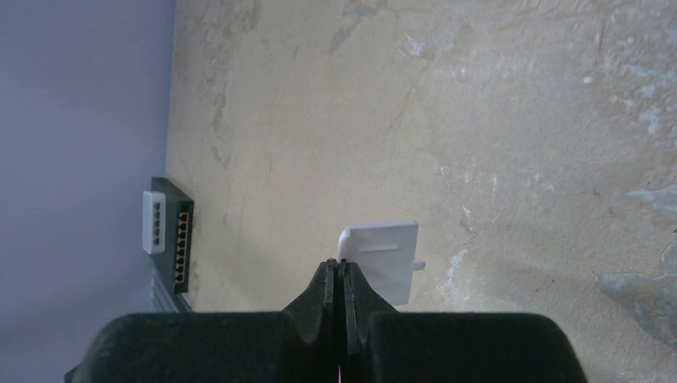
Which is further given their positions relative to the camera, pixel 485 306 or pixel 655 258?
pixel 485 306

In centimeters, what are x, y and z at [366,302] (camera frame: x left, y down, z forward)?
(-0.6, 2.7, 8.7)

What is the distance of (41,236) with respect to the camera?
24.18 inches

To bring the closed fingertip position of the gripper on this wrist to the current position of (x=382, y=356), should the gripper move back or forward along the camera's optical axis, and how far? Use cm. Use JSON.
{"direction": "back", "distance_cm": 11.6}

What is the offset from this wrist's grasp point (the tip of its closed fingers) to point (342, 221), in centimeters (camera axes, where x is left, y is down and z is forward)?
(0.0, -0.7, 11.5)

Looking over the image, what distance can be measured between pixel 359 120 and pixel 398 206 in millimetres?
71

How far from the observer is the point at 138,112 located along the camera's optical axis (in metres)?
0.671

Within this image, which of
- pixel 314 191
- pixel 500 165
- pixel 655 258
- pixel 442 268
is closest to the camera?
pixel 655 258

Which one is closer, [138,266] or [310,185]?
[310,185]

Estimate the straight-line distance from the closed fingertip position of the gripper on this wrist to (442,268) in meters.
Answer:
0.075

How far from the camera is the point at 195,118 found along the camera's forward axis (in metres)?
0.544

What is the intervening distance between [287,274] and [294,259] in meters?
0.019

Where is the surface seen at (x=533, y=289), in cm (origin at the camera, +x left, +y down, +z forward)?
(-8.6, 4.2, 15.7)

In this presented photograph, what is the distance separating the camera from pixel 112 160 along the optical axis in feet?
2.163

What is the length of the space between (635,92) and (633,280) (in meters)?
0.071

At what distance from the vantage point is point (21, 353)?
2.071ft

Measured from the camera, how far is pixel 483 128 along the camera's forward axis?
0.577 feet

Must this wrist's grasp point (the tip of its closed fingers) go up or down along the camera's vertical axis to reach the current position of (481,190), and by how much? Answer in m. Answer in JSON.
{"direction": "up", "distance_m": 0.029}

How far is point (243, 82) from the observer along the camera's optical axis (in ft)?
1.331

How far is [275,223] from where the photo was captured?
1.131 feet

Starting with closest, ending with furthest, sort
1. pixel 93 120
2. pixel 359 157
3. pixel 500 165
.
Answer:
pixel 500 165 < pixel 359 157 < pixel 93 120

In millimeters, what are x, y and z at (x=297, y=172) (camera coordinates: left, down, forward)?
(43, -21, 313)

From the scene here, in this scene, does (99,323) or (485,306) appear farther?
(99,323)

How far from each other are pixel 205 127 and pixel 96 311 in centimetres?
48.5

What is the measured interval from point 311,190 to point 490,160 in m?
0.158

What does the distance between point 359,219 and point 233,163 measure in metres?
0.237

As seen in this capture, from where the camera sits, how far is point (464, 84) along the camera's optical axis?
0.184m
